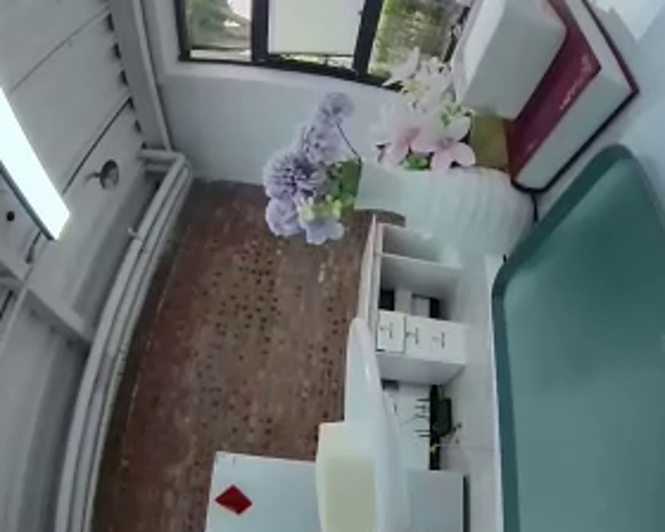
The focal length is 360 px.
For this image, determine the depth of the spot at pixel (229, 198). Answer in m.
I'd estimate 3.776 m.

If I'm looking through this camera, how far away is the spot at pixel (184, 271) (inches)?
Close to 128.6 in.

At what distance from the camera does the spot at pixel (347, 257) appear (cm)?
Its depth is about 345.8 cm.

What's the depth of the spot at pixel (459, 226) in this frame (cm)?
Depth: 40.6 cm.

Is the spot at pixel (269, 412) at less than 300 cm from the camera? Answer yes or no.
Yes.

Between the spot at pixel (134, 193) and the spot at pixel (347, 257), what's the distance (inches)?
Roughly 83.3 in.

